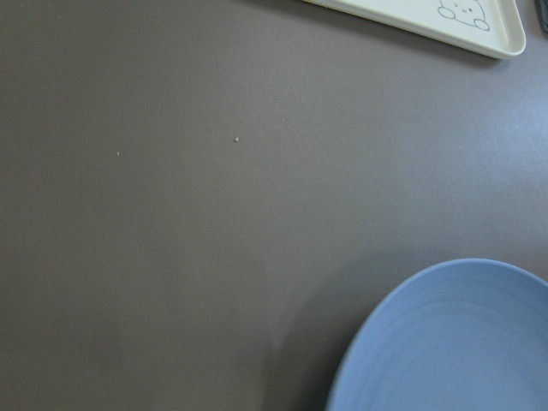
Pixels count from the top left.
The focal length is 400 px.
Query: How far are the surface at column 288, row 255 and the surface at column 193, row 384 from each other?
A. 0.082 meters
B. 0.149 meters
Result: A
Query: Please tell me the depth of the surface at column 408, row 249 as seen from the camera.
A. 0.257 meters
B. 0.442 meters
Result: A
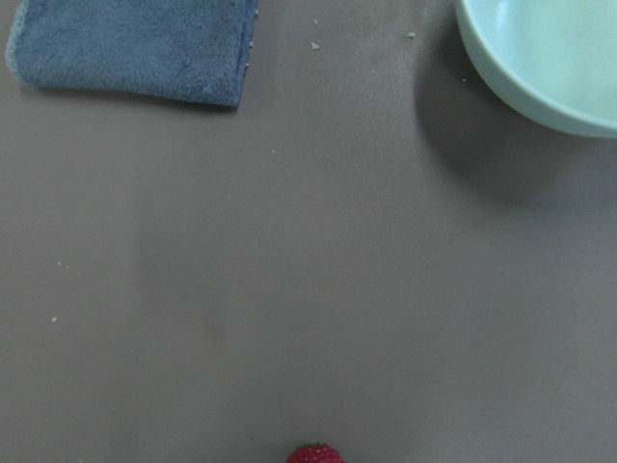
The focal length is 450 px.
Query: How far are the surface at column 489, row 189 and the surface at column 411, row 351 from each other?
A. 0.140 meters
B. 0.352 meters
C. 0.089 meters
D. 0.222 meters
Result: C
Query: Please tell me the depth of the surface at column 544, row 292 as seen from the camera.
A. 0.098 meters
B. 0.215 meters
C. 1.034 meters
D. 0.471 meters
Result: B
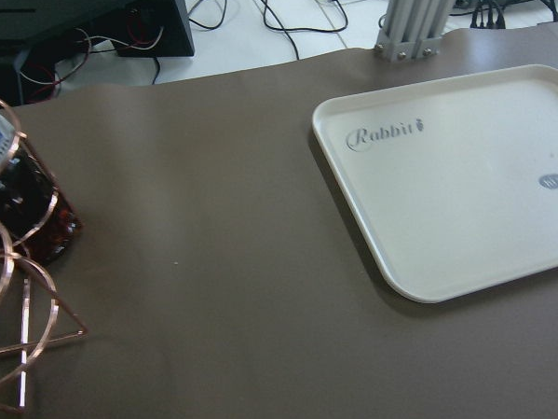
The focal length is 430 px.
Query: How far are the surface at column 228, row 399 and the surface at column 163, row 118 from each other?
A. 0.277 meters
B. 0.131 meters
C. 0.583 meters
Result: A
Query: Please tell me the depth of the surface at column 469, row 293 as seen from the camera.
A. 0.163 meters
B. 0.726 meters
C. 0.344 meters
D. 0.078 meters
Result: C
